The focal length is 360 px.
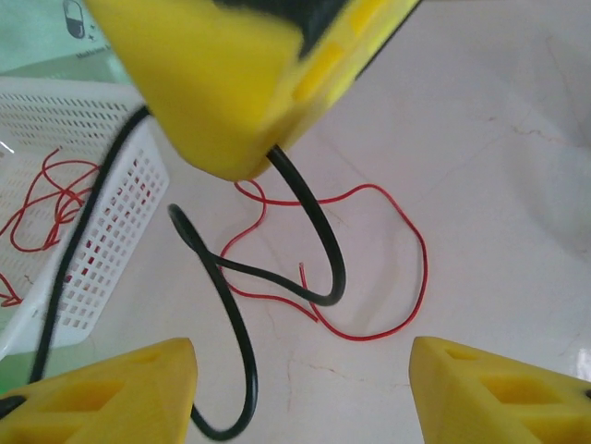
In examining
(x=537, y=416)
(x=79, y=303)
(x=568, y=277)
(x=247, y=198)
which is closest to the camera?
(x=537, y=416)

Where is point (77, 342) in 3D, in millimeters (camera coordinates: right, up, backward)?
(-203, -112, -334)

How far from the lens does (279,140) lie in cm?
6.6

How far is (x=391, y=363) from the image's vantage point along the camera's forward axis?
0.270 metres

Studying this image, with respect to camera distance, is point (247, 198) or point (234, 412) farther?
point (247, 198)

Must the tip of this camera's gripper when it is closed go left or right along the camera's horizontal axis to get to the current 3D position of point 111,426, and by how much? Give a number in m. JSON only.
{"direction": "left", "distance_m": 0.030}

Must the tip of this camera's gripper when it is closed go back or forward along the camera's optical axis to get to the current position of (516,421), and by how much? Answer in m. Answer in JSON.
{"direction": "back", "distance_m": 0.038}

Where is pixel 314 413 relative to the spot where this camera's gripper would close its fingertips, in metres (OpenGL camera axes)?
(0.012, -0.107, -0.174)

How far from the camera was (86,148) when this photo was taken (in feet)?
1.429

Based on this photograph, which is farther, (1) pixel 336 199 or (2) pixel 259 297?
(1) pixel 336 199

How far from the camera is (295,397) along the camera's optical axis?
0.276 m

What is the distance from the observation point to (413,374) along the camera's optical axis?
9.2 centimetres

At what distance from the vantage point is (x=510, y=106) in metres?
0.347

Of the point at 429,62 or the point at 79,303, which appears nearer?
the point at 79,303

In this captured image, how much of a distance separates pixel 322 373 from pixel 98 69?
1.382ft

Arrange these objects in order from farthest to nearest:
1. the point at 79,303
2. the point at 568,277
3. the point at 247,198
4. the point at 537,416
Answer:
the point at 247,198
the point at 79,303
the point at 568,277
the point at 537,416

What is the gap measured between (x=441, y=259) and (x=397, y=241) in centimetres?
3.8

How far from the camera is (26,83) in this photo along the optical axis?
1.275 ft

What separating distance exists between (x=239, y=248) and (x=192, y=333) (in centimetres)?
8.7

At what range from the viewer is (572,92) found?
1.105ft

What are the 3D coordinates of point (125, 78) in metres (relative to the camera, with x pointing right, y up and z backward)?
(-0.211, 0.176, -0.444)

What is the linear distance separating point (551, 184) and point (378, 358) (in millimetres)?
205

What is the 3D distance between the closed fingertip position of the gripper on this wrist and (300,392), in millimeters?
207

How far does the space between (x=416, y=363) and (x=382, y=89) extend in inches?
14.30

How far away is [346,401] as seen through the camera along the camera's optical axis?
266mm

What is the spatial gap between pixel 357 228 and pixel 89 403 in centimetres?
27.7

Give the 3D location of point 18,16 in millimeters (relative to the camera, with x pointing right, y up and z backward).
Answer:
(-284, 210, -370)
